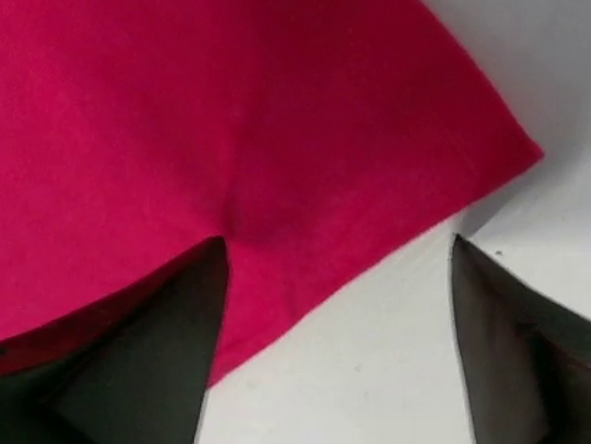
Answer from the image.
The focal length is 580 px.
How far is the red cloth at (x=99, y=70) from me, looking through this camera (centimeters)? approximately 12.6 centimeters
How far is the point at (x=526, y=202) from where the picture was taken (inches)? approximately 5.4 inches
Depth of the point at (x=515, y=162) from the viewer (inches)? approximately 5.0 inches
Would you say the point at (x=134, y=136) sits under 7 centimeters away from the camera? nope
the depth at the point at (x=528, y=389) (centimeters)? approximately 8.0 centimeters
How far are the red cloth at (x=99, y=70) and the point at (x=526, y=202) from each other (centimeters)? approximately 10.3 centimeters
